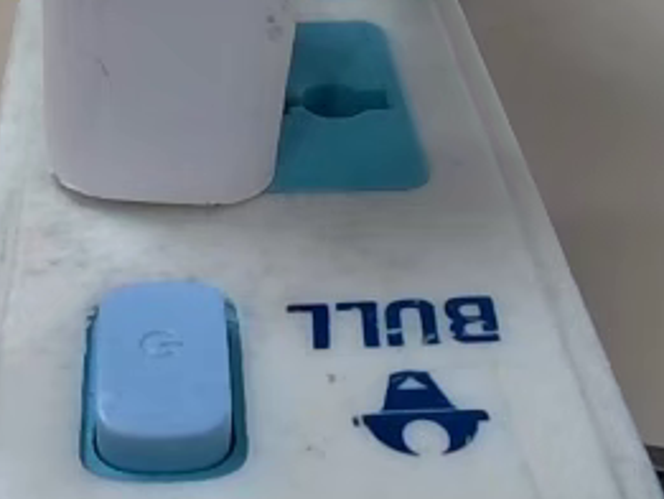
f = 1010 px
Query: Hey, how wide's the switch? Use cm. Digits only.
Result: 1
